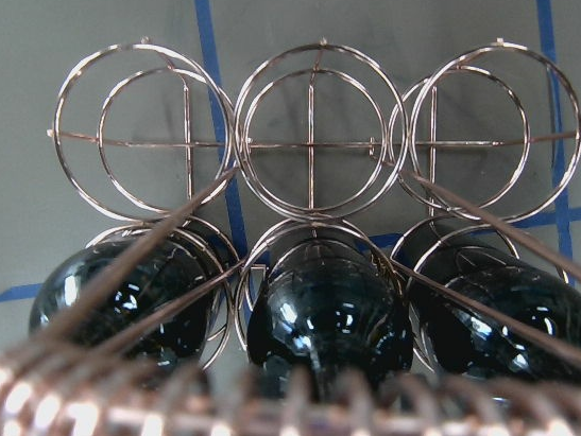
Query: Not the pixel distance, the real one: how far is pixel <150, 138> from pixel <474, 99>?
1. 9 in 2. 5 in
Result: 1
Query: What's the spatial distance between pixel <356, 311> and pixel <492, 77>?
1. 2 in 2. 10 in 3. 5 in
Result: 2
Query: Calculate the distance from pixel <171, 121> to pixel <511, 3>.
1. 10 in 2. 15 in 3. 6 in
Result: 1
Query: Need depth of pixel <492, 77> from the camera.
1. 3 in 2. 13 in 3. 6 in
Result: 2
